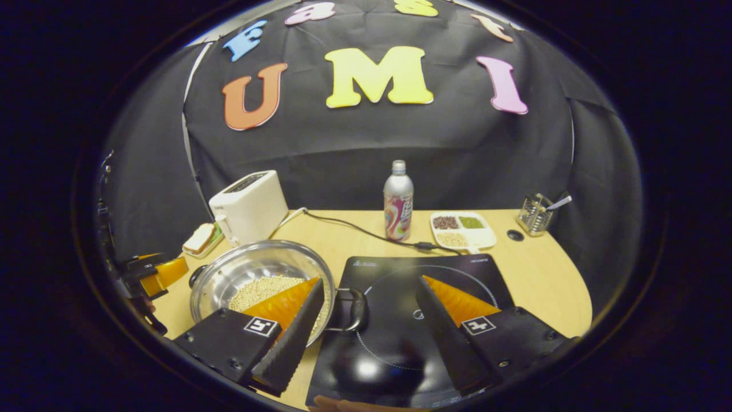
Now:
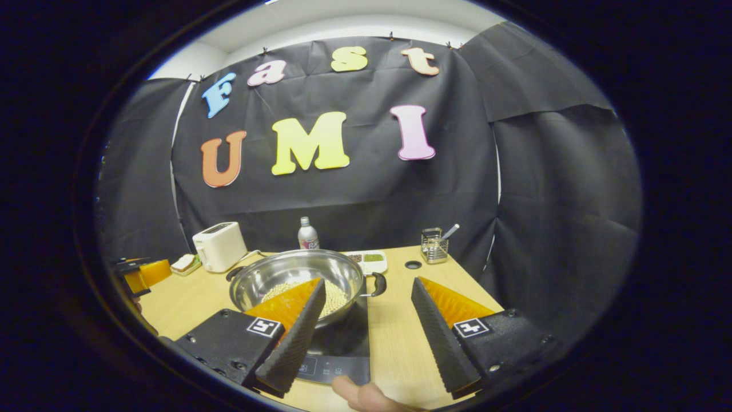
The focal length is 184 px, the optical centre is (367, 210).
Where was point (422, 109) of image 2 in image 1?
[509, 65]
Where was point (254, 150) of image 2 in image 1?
[299, 82]
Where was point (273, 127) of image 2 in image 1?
[326, 57]
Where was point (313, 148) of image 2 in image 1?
[384, 79]
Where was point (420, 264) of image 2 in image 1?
[521, 235]
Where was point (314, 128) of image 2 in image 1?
[384, 59]
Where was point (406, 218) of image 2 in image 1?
[492, 176]
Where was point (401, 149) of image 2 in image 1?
[493, 97]
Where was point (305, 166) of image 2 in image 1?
[375, 98]
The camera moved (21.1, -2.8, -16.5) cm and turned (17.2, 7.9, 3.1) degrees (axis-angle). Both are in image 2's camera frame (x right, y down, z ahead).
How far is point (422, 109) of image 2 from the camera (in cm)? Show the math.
Same point in image 1: (509, 65)
Lens distortion: too large to triangulate
Estimated depth ≈ 71.5 cm
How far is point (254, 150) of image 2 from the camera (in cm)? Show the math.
Same point in image 1: (299, 82)
Lens distortion: too large to triangulate
Estimated depth ≈ 73.6 cm
